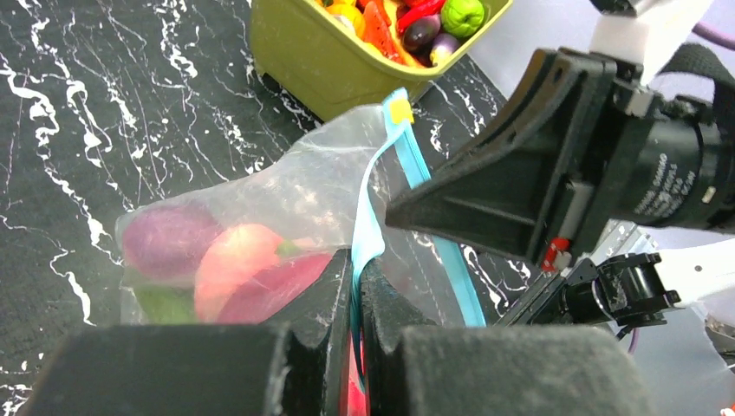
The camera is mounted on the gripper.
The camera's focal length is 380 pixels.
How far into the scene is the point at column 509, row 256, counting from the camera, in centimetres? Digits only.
20.2
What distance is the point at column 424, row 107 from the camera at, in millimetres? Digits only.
643
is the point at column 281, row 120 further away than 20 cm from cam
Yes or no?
Yes.
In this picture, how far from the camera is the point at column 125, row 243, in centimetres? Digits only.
36.9
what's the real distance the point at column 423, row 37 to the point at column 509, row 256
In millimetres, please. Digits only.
462
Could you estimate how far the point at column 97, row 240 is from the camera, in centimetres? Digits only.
36.9
